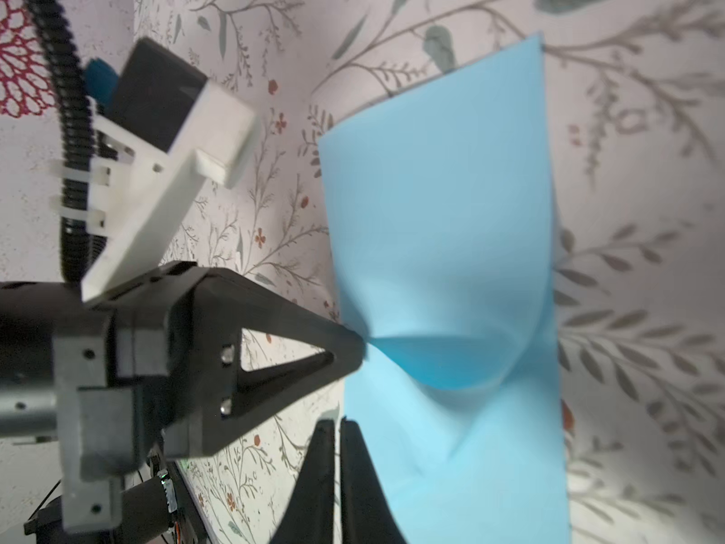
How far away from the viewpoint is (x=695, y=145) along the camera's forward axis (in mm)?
80

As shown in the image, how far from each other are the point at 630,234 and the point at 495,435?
0.248 feet

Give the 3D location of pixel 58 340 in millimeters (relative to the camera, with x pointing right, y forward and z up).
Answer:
(-80, 74, -17)

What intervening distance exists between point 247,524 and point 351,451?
263 mm

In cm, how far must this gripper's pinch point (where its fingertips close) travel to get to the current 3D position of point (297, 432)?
12.4

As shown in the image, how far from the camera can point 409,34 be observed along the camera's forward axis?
128mm

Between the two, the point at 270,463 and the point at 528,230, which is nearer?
the point at 528,230

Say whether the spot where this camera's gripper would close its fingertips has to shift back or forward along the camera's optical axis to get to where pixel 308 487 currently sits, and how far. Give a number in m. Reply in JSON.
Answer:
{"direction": "back", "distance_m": 0.028}

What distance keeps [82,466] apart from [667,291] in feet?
0.538

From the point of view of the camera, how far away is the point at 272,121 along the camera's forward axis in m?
0.200

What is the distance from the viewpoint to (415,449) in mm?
140

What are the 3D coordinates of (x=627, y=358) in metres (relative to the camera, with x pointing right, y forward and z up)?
(0.073, 0.091, -0.022)

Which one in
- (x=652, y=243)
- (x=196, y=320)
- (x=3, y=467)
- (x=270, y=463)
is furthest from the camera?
(x=3, y=467)

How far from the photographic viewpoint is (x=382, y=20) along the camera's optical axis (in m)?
0.137

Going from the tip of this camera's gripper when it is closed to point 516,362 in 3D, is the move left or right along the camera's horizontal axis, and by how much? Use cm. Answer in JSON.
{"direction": "right", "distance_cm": 6.1}

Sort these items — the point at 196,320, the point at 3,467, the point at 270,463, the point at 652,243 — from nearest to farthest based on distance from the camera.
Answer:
the point at 652,243 < the point at 196,320 < the point at 270,463 < the point at 3,467

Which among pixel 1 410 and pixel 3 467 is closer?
pixel 1 410

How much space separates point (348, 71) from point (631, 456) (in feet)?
0.578

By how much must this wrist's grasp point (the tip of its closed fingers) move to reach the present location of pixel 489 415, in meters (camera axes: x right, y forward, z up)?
(0.055, 0.023, -0.001)

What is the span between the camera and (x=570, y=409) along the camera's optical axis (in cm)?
10.1

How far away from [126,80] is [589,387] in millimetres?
176

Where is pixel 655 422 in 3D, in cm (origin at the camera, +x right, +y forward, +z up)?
(7.8, 8.8, -3.8)

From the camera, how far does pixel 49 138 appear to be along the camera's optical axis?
44.4cm

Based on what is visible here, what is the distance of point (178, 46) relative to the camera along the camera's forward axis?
1.030 ft

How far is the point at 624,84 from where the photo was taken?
87 mm

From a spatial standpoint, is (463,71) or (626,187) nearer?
(626,187)

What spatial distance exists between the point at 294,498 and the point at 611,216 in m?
0.106
